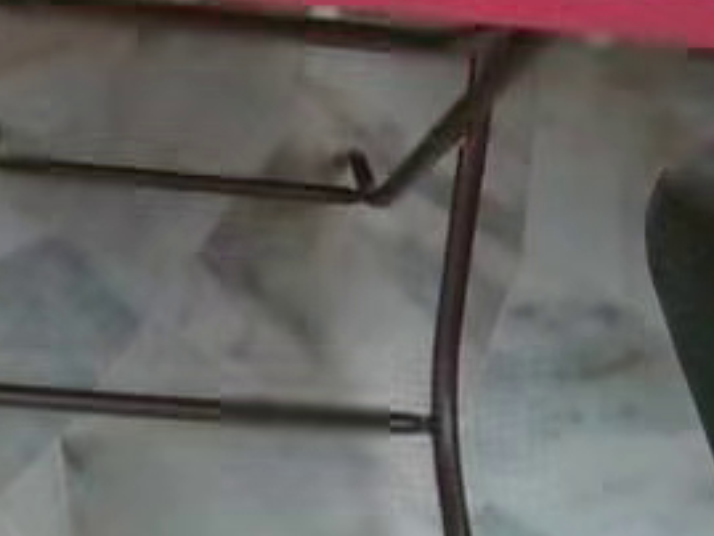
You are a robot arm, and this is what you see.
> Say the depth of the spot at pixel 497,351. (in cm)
115.7 cm
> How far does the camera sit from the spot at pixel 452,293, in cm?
86.4 cm
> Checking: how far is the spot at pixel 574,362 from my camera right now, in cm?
117.0 cm
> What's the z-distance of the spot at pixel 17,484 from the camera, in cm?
92.1 cm
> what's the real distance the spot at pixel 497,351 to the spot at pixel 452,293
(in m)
0.308 m
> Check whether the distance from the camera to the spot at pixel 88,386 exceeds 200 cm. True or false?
false
